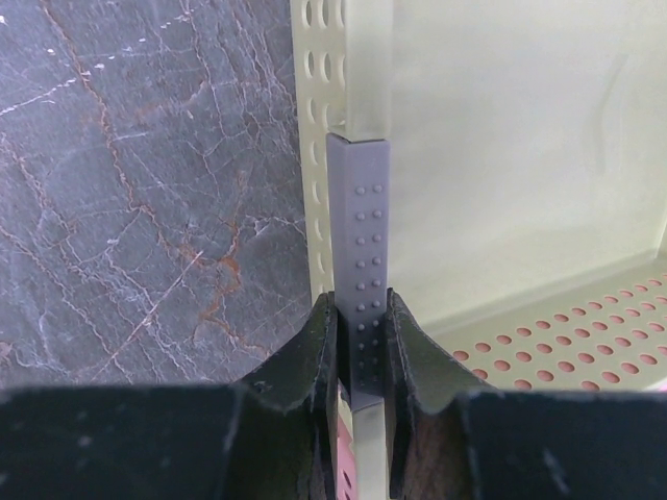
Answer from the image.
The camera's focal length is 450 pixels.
Given the surface at <235, 350> and the surface at <255, 407>, the farther one from the lens is the surface at <235, 350>.
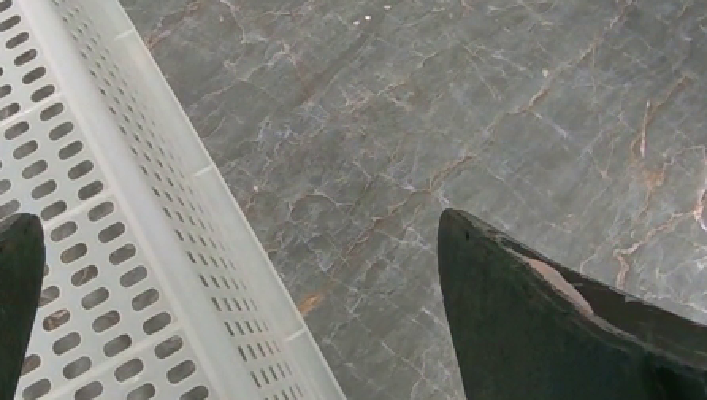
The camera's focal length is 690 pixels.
Given the surface at <80, 364> and the surface at <552, 99>, the farther one from the lens is the surface at <552, 99>.
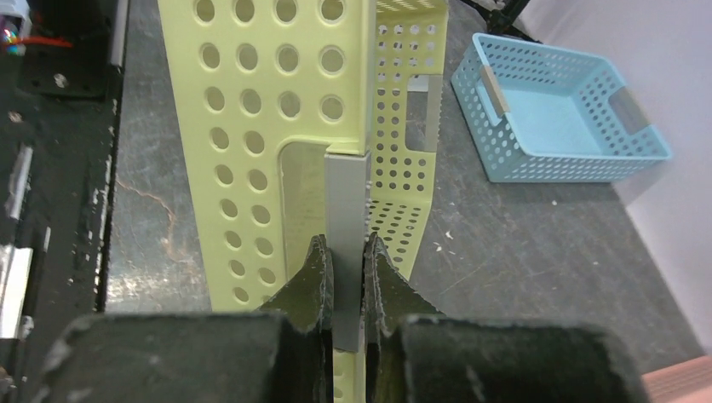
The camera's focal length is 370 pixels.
Given the surface at <111, 127> and the surface at <77, 268>, the farther one from the lens is the surface at <111, 127>.
